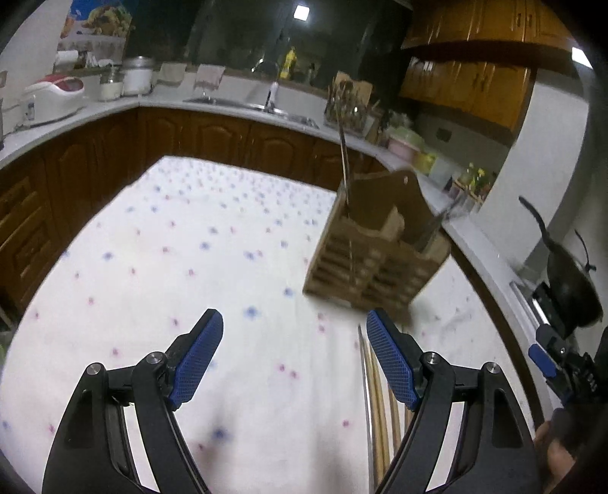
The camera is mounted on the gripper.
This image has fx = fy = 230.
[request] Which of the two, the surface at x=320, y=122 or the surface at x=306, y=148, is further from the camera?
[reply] The surface at x=320, y=122.
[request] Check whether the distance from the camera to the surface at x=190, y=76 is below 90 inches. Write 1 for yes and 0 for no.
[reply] 1
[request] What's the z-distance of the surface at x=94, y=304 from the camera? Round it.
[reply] 7 inches.
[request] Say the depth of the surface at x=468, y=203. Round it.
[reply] 34 inches.
